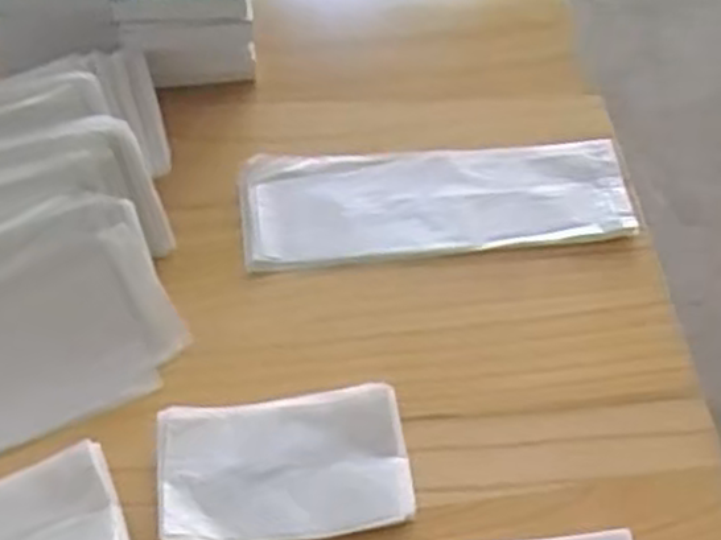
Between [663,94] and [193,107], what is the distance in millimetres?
906

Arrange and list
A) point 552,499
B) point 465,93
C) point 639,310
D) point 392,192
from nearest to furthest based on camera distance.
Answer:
point 552,499, point 639,310, point 392,192, point 465,93

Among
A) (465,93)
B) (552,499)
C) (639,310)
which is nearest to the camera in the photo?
(552,499)

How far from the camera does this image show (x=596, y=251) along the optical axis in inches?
24.09

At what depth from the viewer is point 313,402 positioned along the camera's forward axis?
21.24 inches

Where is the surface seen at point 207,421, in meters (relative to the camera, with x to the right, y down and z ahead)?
(-0.082, 0.082, 0.534)

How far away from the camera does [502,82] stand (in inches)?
28.53

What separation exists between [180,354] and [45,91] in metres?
0.178

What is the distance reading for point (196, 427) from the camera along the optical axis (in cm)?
53.1

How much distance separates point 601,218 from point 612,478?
179 millimetres

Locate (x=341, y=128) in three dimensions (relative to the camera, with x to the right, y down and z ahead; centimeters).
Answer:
(-1.3, -10.0, 70.1)

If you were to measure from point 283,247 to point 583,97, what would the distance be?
25.3 cm

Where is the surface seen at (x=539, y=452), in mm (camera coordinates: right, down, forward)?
(101, 103, 549)

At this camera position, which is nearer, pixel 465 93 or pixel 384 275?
pixel 384 275

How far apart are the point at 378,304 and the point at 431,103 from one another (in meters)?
0.190

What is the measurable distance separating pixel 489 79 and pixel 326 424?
12.56 inches

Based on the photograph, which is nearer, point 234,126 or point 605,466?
point 605,466

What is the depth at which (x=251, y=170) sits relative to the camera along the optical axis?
645mm

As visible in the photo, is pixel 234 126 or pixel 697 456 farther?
pixel 234 126

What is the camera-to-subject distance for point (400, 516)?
0.507 metres

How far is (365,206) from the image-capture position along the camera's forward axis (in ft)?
2.104

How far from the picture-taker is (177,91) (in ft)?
2.242

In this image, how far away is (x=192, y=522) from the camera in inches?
19.78
